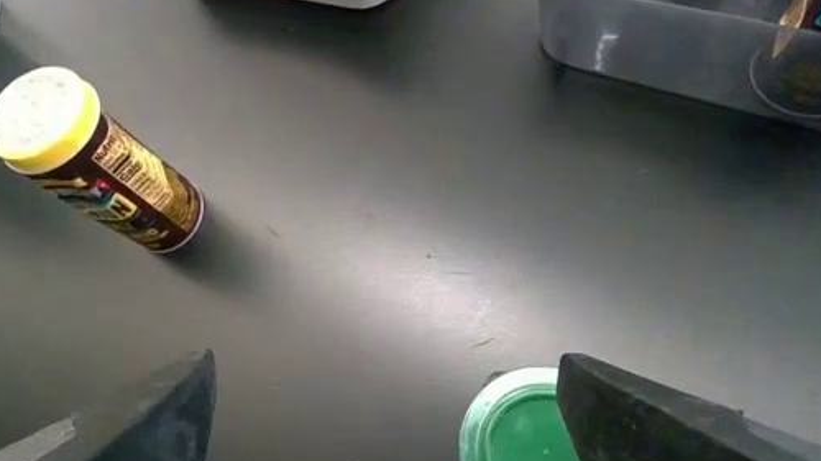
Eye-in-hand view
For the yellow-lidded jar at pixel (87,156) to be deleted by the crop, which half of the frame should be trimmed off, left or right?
Left.

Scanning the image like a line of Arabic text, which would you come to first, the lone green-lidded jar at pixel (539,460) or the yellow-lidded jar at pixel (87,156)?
The lone green-lidded jar.

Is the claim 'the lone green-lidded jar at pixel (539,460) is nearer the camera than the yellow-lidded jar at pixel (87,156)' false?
No.

